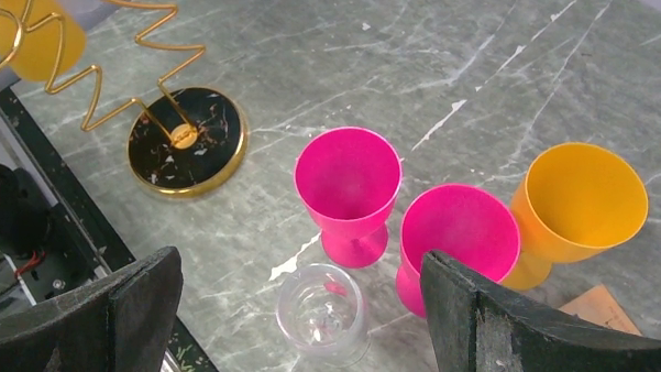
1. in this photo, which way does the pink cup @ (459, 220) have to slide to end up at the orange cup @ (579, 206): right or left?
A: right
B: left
A
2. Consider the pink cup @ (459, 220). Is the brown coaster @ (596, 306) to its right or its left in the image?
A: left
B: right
B
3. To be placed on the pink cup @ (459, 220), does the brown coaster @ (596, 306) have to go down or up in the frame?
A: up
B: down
A
